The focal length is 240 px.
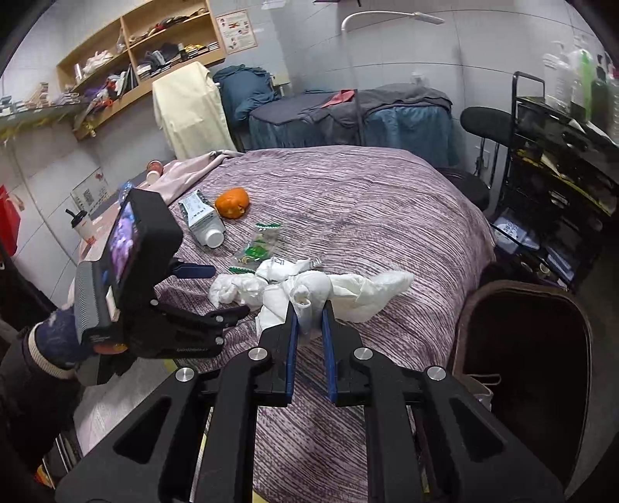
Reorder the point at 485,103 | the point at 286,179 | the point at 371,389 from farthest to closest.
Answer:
the point at 485,103
the point at 286,179
the point at 371,389

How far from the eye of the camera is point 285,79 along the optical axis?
91.33 inches

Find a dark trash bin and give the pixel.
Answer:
(530, 348)

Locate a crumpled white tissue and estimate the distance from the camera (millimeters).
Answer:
(310, 290), 124 millimeters

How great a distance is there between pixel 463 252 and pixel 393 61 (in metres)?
1.419

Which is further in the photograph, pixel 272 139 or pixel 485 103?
pixel 272 139

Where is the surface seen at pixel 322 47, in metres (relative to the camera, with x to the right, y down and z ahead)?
(0.096, -1.758, 1.515)

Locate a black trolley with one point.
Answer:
(561,174)

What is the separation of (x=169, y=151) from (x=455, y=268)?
2.314 metres

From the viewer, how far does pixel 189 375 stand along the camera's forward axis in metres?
0.064

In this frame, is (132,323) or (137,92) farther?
(137,92)

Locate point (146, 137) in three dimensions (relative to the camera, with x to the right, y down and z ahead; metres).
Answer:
(-1.476, -1.008, 1.590)

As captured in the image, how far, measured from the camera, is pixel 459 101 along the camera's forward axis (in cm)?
81.1

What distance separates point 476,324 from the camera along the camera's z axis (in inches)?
7.76

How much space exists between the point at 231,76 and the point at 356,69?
1407 millimetres

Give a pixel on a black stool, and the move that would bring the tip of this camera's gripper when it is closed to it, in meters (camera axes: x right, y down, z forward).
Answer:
(488, 120), offset (0.656, -0.517, 0.472)

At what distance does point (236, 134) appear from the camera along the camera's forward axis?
198.6 centimetres

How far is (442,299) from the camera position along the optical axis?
173 mm

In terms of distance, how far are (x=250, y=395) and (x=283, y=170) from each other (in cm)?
41.8

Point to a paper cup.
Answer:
(81, 224)

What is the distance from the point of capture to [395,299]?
173 mm

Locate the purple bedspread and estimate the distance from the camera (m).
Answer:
(368,201), 0.268 m

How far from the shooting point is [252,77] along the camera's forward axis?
202.2 centimetres
